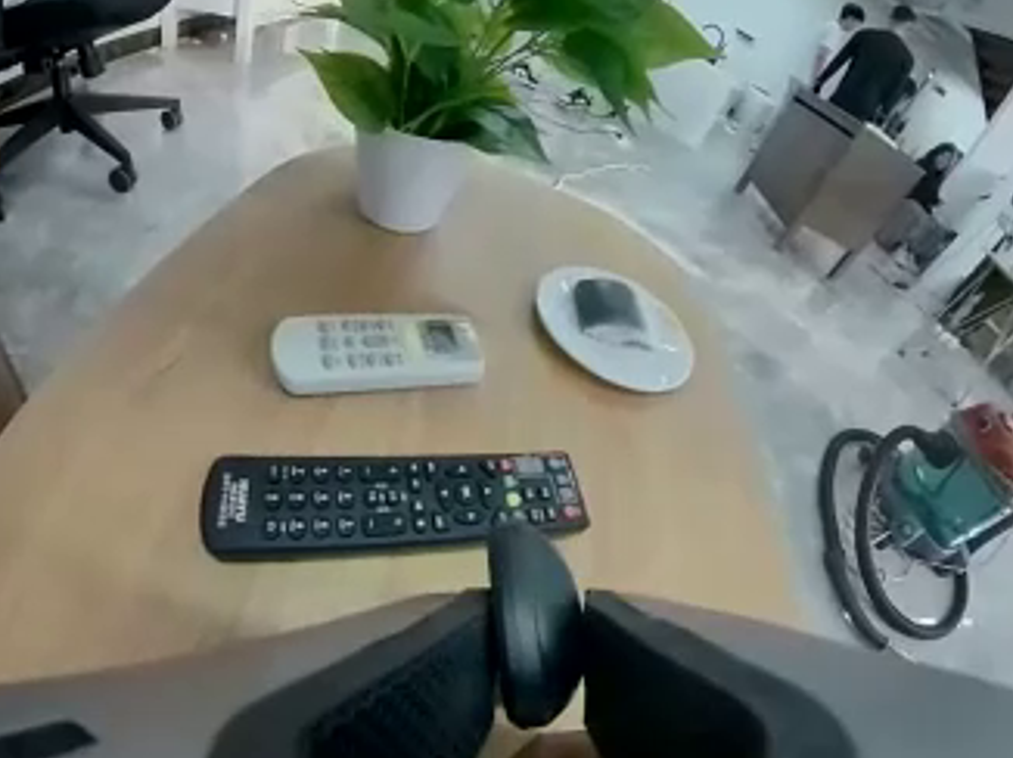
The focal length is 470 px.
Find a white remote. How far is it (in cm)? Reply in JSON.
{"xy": [318, 352], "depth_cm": 26.2}
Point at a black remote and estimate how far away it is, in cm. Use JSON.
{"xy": [262, 504], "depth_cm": 19.3}
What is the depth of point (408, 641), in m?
0.077
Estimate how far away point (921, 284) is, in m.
3.516
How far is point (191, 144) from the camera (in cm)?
113.6
